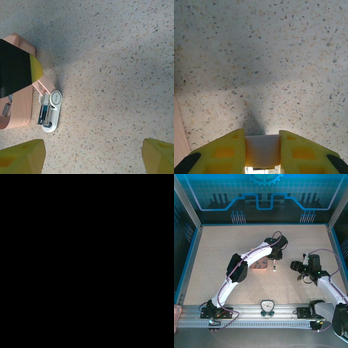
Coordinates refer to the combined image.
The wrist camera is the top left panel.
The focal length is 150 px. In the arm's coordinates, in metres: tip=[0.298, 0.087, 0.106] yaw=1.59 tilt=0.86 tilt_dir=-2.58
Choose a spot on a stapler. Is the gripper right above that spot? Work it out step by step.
Stapler: at (50, 112)
Spot straight below the gripper: (135, 137)
Offset right in the picture ≈ -0.125 m
Offset up in the picture ≈ 0.036 m
Picture right, in the arm's axes = (cos(yaw), sin(yaw)) = (cos(1.59), sin(1.59)) = (-0.019, 1.000)
Picture up, in the arm's axes = (-sin(yaw), cos(yaw)) = (-1.000, -0.019)
Move = offset right · picture right + offset up · picture up = -0.125 · (-0.019, 1.000) + 0.036 · (-1.000, -0.019) = (-0.034, -0.126) m
Target = tip + move = (0.298, 0.087) + (-0.034, -0.126) = (0.264, -0.039) m
Distance to move = √((-0.034)² + (-0.126)²) = 0.131 m
Lined up (within 0.02 m)? 0.131 ≥ 0.02, so no
